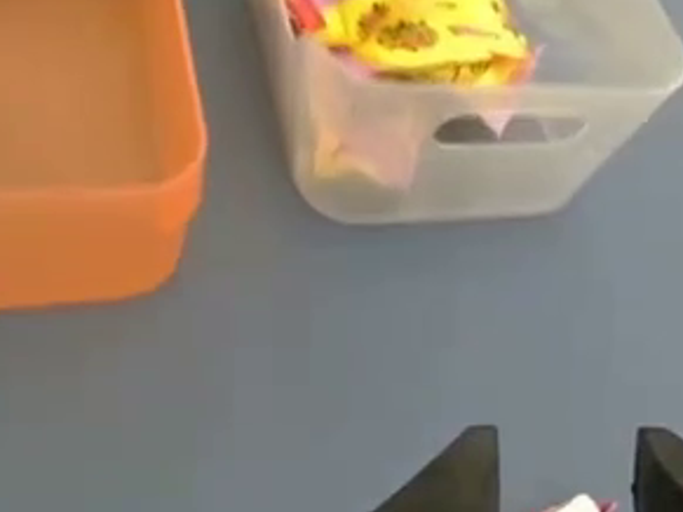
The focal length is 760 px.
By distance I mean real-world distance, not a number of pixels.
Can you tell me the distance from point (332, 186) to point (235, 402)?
0.081 meters

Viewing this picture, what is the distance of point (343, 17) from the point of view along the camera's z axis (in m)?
0.297

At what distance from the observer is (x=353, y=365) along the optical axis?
0.264 m

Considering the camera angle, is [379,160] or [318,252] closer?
[379,160]

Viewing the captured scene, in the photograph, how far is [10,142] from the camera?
29.1 cm

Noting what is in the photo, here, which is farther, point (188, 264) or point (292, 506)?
point (188, 264)

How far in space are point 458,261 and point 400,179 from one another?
0.148 feet

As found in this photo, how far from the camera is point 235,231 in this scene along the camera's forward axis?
11.31 inches

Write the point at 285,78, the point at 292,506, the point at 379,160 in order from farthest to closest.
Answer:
the point at 285,78, the point at 379,160, the point at 292,506

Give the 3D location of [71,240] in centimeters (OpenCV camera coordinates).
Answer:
(-7.3, -0.3, 23.3)

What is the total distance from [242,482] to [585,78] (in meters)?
0.216

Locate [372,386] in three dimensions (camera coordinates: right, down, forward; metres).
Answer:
(0.011, 0.044, 0.260)

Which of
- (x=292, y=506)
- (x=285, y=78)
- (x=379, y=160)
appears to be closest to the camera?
(x=292, y=506)

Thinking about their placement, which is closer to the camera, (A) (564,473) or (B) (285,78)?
(A) (564,473)

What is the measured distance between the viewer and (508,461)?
0.252 m

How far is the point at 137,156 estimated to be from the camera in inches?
11.71

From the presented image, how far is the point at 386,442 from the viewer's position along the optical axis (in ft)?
0.818

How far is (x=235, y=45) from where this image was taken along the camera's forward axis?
1.114ft

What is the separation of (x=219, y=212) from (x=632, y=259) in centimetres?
16.9

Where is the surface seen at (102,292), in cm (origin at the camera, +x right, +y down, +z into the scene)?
(-7.3, 1.2, 25.9)

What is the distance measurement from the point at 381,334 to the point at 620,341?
9.7 cm

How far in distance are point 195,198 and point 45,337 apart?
0.221 ft

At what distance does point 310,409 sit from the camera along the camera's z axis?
9.93 inches
